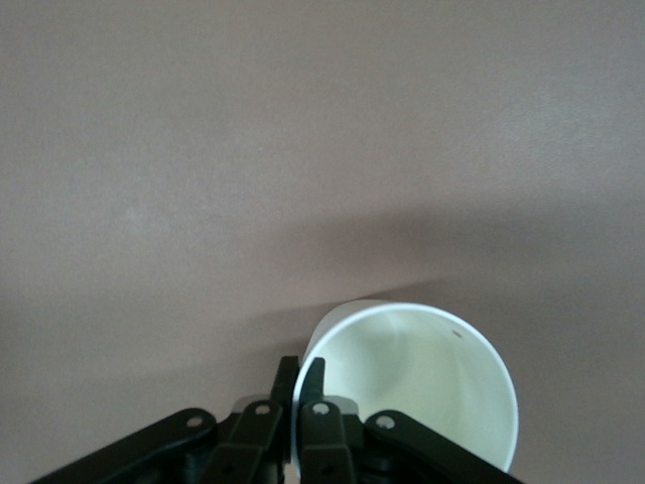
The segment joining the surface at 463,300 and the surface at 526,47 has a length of 13.4 centimeters.
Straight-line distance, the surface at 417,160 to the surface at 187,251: 12.9 centimeters.
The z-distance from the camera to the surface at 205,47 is 19.7 centimeters.
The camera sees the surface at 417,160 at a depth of 20.1 centimeters.
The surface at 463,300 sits 20.6 centimeters from the camera.
